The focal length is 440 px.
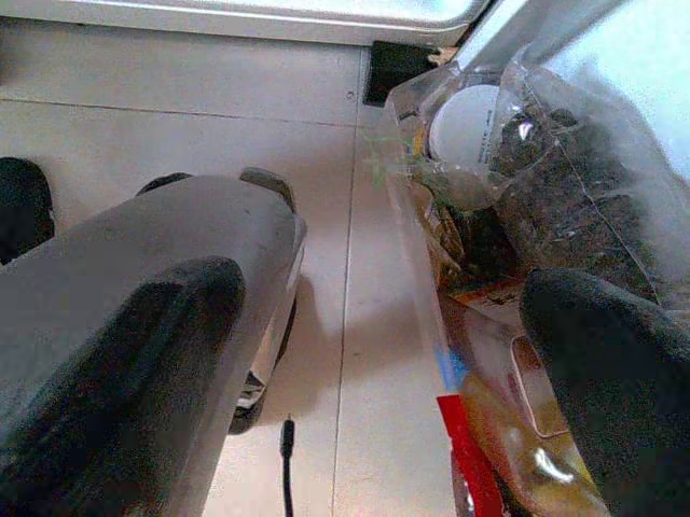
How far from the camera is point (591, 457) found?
8.0 centimetres

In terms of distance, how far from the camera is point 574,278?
0.297 ft

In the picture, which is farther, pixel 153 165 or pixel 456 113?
pixel 153 165

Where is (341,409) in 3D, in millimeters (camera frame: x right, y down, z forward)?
(-5, 203, 569)

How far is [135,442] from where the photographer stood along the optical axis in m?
0.060

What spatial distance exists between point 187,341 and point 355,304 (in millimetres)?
504

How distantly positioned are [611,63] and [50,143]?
580mm

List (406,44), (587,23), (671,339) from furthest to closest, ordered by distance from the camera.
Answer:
(406,44) → (587,23) → (671,339)

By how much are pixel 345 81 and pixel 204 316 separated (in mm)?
515

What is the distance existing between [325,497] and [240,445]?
0.420 ft

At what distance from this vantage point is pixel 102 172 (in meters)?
0.531

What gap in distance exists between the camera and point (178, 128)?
0.535m

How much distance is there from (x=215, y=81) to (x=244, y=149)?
8.9 cm

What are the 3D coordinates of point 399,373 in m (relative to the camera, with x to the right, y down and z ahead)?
(0.071, 0.157, 0.575)

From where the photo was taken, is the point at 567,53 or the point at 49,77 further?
the point at 49,77

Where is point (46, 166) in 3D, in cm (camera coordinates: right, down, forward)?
(-36.2, -10.7, 52.8)

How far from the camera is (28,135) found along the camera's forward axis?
1.717 feet

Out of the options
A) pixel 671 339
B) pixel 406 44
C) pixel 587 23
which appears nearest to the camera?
pixel 671 339

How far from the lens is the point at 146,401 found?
0.201 ft

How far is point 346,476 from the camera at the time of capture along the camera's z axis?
0.565 metres

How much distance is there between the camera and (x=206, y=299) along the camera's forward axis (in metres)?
0.081

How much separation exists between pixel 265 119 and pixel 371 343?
1.034ft

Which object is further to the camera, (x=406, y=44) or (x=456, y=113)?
(x=406, y=44)
